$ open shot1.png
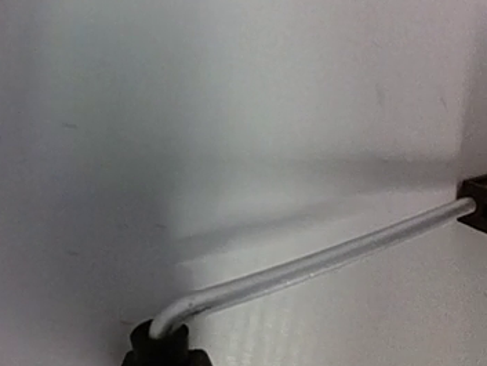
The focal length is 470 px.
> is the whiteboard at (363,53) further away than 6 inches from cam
nope
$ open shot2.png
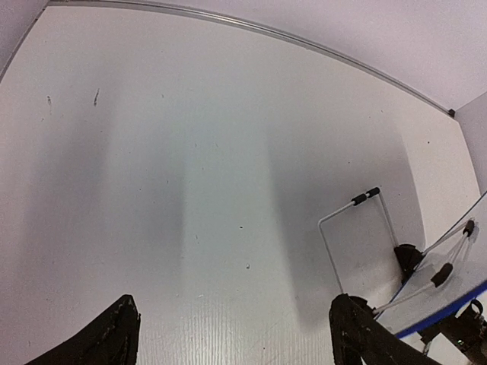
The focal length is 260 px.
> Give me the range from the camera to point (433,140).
19.6 inches
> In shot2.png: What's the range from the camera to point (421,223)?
15.2 inches
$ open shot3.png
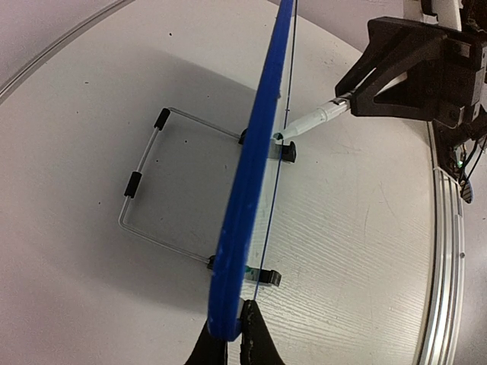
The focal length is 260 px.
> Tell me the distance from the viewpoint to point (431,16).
5.3 inches
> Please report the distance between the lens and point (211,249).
10.0 inches
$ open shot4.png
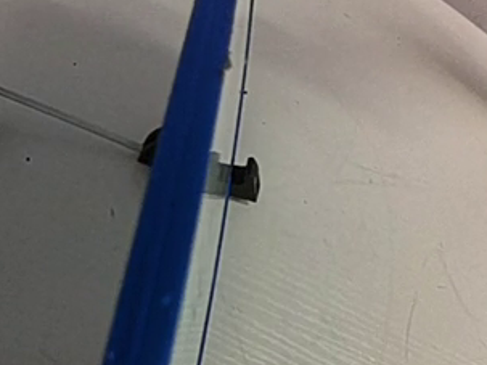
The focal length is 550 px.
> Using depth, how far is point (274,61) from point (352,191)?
4.6 inches
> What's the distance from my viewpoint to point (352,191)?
15.1 inches
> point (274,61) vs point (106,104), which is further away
point (274,61)
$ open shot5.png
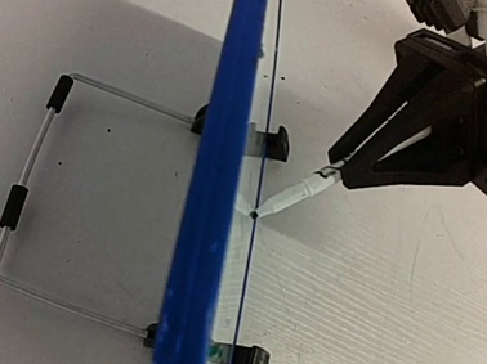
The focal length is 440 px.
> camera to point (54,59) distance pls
12.0 inches
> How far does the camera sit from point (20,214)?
9.4 inches
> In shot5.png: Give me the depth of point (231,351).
9.6 inches
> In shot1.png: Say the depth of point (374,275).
4.9 inches
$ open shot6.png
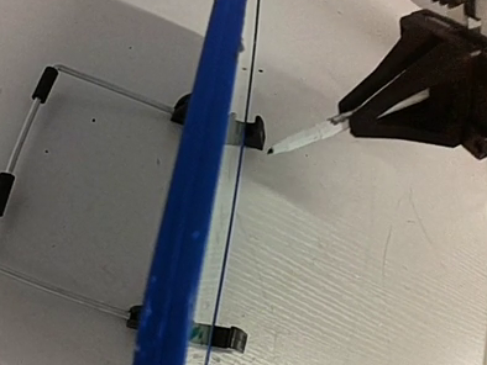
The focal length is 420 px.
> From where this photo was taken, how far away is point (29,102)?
10.7 inches
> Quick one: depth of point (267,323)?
10.9 inches
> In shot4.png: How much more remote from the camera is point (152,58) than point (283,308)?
2.3 inches
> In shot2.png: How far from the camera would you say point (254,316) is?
9.8 inches
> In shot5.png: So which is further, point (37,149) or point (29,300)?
point (37,149)
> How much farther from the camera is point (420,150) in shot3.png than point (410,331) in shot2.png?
11.3 inches
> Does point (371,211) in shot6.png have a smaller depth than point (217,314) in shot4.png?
nope
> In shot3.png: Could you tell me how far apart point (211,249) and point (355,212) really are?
8.0 inches
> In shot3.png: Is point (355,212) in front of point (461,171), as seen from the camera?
yep
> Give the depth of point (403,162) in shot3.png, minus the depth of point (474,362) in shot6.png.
2.5 inches
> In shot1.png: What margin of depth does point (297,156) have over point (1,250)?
1.0 inches
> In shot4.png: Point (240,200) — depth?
13.2 inches
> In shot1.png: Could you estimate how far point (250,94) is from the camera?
4.0 inches
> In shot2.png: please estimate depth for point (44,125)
9.5 inches
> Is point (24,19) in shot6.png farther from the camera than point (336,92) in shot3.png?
yep
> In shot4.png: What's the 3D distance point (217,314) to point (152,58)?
7.1 inches
